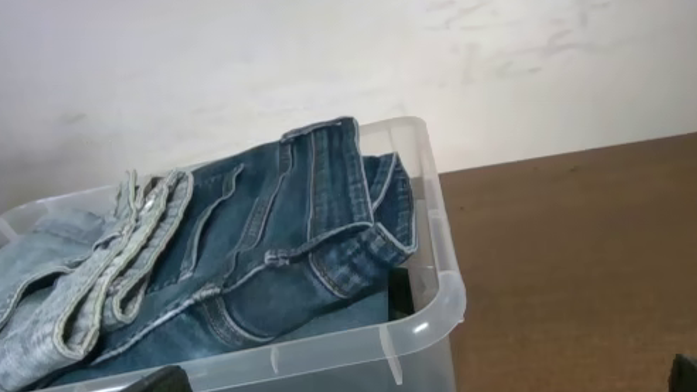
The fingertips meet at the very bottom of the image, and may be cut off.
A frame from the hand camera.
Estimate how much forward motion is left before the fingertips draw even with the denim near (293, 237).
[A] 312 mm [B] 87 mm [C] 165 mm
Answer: C
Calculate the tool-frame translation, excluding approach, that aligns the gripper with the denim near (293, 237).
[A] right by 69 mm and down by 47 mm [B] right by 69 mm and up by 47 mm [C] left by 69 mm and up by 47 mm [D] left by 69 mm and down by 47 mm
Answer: D
